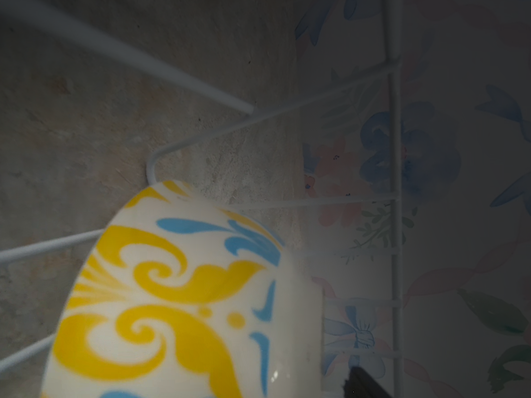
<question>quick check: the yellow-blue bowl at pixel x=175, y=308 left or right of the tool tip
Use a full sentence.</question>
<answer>To center on the yellow-blue bowl at pixel x=175, y=308, the arm must translate left.</answer>
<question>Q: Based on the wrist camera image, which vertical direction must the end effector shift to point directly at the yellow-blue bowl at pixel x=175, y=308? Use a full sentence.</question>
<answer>In the wrist camera frame, the gripper points at the yellow-blue bowl at pixel x=175, y=308 by going up.</answer>
